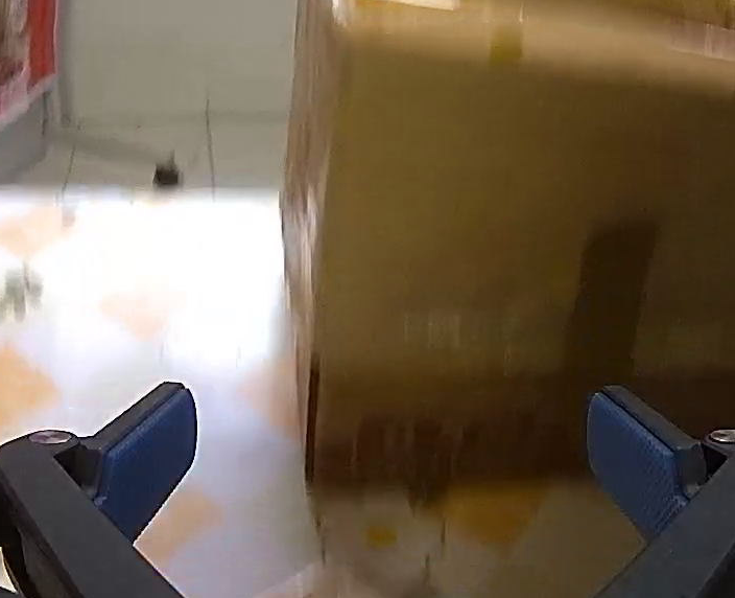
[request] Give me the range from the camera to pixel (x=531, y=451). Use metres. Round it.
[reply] 0.34
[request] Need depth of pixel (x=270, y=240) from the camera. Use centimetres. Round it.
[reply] 52
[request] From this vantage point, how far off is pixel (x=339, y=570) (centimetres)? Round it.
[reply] 32
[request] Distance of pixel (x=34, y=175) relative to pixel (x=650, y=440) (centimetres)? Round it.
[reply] 155
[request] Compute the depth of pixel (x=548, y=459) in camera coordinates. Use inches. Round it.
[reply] 14
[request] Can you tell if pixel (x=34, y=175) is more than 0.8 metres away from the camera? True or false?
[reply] true
